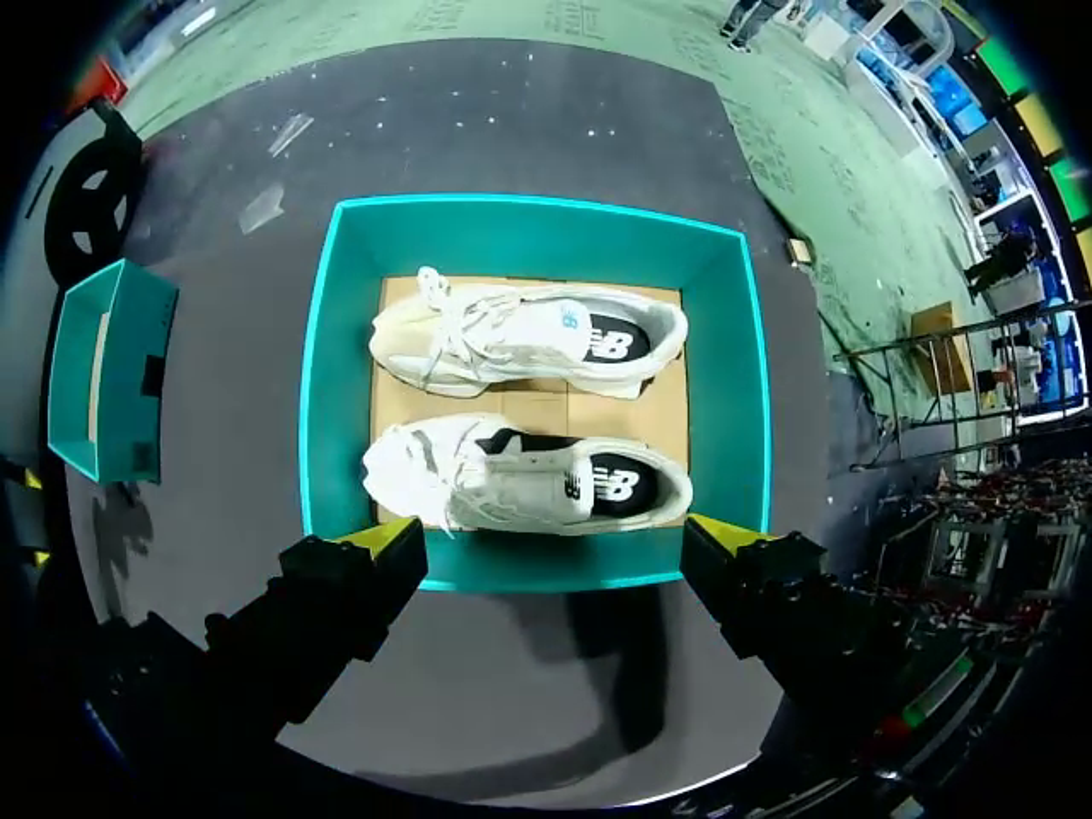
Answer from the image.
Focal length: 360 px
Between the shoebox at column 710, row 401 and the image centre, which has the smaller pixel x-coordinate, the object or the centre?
The centre.
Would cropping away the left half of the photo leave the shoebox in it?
Yes.
